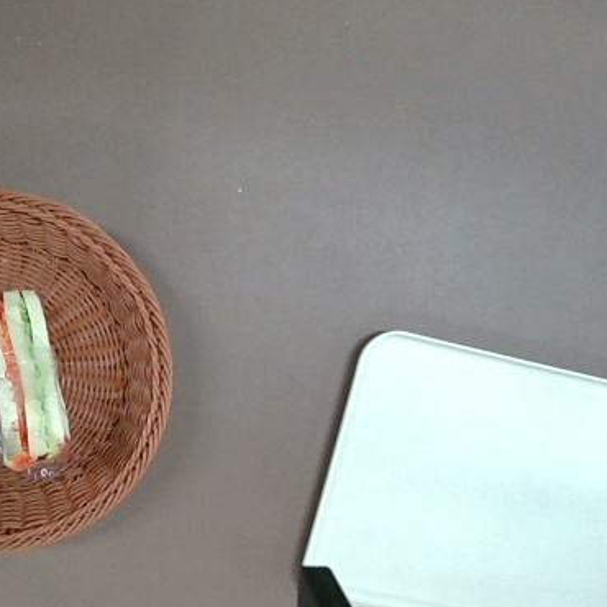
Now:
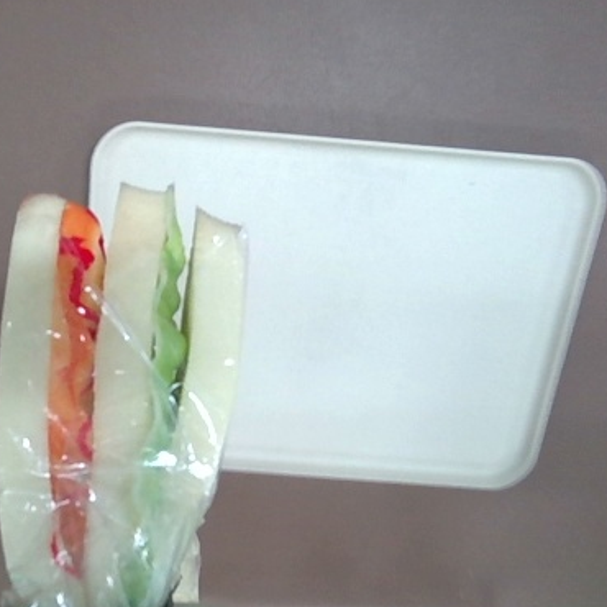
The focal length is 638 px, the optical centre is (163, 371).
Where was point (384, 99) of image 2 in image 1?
[584, 341]
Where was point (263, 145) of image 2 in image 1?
[490, 361]
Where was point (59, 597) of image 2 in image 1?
moved
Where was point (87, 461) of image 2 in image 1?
out of view
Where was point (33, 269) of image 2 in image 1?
moved
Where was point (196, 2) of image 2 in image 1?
[458, 250]
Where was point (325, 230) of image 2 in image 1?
[526, 433]
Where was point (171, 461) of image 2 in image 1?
out of view
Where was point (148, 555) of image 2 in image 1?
moved
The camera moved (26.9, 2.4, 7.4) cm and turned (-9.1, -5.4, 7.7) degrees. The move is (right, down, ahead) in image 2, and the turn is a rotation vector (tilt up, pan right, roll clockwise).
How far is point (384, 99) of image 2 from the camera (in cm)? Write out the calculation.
Same point in image 1: (584, 341)
Lens distortion: small
With the camera's turn undone = (584, 341) rotated by (9.1, 5.4, -7.7) degrees = (674, 165)
Shift in x = 674 - 384 = 290 px
Pixels from centre = 674 - 163 = 511 px
Depth = (focal length * move right - pixels from centre * move ahead) / shift = (638 * 26.9 - 511 * 7.4) / 290 = (17162.2 - 3781.4) / 290 = 13380.8 / 290 = 46.1 cm
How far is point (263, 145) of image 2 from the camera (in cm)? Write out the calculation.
Same point in image 1: (490, 361)
Lens distortion: small
With the camera's turn undone = (490, 361) rotated by (9.1, 5.4, -7.7) degrees = (566, 203)
Shift in x = 566 - 263 = 303 px
Pixels from centre = 566 - 163 = 403 px
Depth = (focal length * move right - pixels from centre * move ahead) / shift = (638 * 26.9 - 403 * 7.4) / 303 = (17162.2 - 2982.2) / 303 = 14180 / 303 = 46.8 cm
